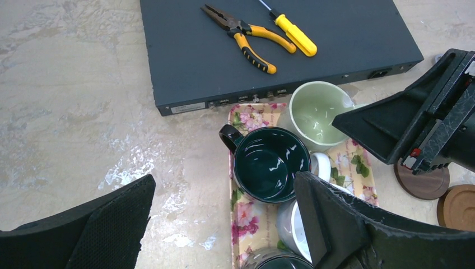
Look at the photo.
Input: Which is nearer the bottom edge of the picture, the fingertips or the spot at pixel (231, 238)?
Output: the spot at pixel (231, 238)
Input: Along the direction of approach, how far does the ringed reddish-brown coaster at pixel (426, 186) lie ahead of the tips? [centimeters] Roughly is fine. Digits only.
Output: 11
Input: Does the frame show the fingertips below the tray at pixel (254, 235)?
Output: no
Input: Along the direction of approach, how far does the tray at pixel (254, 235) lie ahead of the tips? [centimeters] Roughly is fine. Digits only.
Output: 4
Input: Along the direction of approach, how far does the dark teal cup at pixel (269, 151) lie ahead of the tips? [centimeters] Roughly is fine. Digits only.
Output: 13
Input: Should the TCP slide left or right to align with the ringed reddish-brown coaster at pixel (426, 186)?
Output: right
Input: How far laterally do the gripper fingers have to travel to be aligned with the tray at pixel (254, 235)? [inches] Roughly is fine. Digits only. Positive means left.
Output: -1
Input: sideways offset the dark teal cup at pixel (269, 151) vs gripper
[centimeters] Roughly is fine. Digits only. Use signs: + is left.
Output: -5
